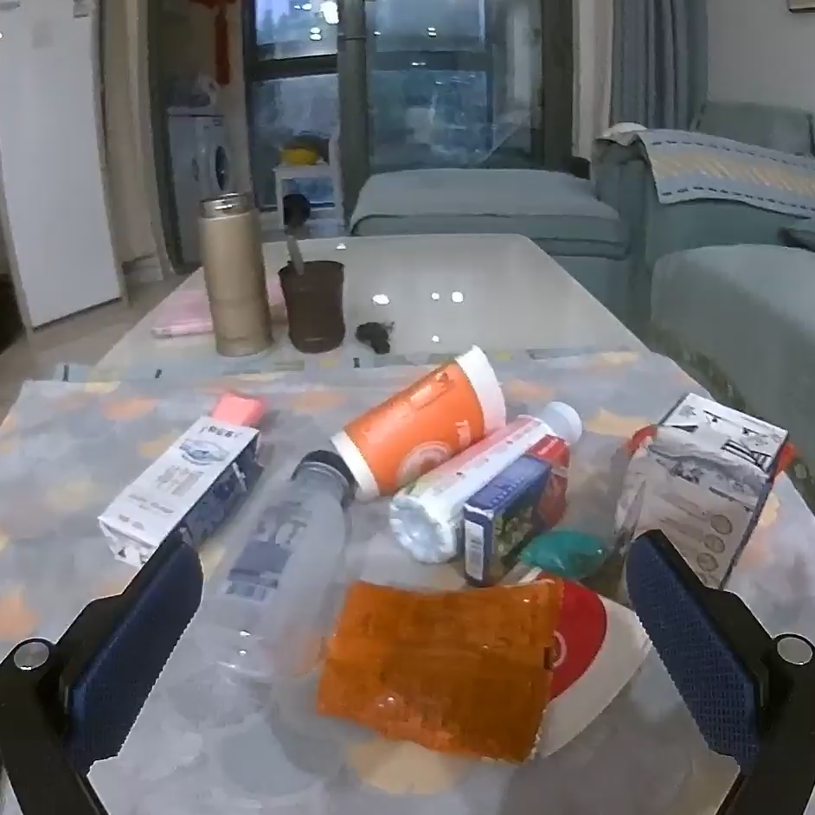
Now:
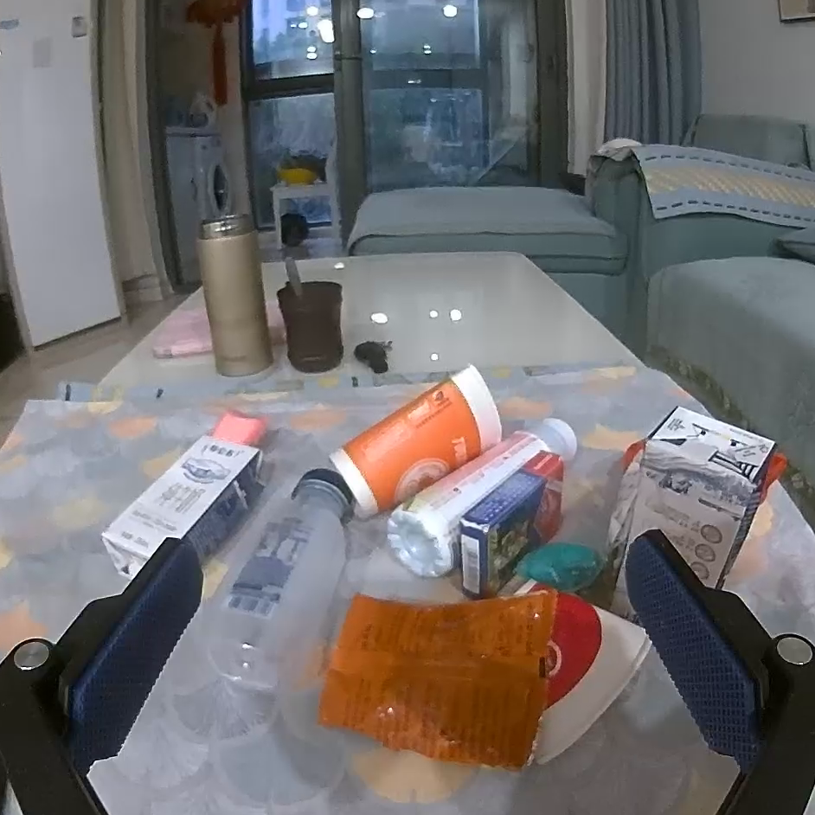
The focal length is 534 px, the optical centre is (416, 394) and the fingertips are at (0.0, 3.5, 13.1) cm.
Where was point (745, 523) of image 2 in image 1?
[755, 514]
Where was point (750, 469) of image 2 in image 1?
[763, 458]
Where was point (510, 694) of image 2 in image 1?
[512, 686]
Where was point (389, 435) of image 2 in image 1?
[391, 417]
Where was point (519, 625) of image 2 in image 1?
[523, 615]
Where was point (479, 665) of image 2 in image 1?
[481, 656]
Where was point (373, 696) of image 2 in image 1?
[372, 686]
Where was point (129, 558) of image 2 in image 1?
[125, 542]
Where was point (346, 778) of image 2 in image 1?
[343, 769]
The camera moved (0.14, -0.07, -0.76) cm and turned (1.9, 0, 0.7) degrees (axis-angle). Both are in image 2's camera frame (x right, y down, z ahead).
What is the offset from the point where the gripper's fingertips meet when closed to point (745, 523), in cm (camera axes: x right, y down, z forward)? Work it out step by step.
Match in image 1: (755, 514)
Lens distortion: too large to triangulate
Estimated depth ≈ 20.0 cm
Right of the camera ≈ 14.7 cm
Down from the camera ≈ 5.8 cm
From the fingertips = (right, down, depth) − fingertips = (14.7, 5.8, 20.0) − (0.0, 3.5, 13.1) = (14.7, 2.3, 6.9) cm
Would closing now pinch that exact spot? no
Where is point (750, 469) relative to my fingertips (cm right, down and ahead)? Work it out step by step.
Match in image 1: (763, 458)
Lens distortion: too large to triangulate
Estimated depth ≈ 18.9 cm
Right of the camera ≈ 13.9 cm
Down from the camera ≈ 3.1 cm
From the fingertips = (right, down, depth) − fingertips = (13.9, 3.1, 18.9) − (0.0, 3.5, 13.1) = (13.9, -0.4, 5.8) cm
Would closing now pinch that exact spot? no
